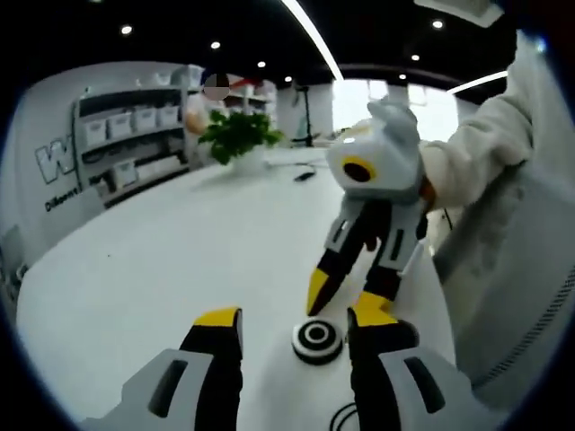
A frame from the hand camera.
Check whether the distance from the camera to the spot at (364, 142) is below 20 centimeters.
yes

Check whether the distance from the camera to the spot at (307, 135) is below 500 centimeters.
yes

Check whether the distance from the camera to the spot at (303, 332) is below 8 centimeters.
no

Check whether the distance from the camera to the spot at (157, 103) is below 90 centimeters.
no

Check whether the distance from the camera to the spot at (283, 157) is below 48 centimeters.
no

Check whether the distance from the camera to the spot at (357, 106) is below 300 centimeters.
no

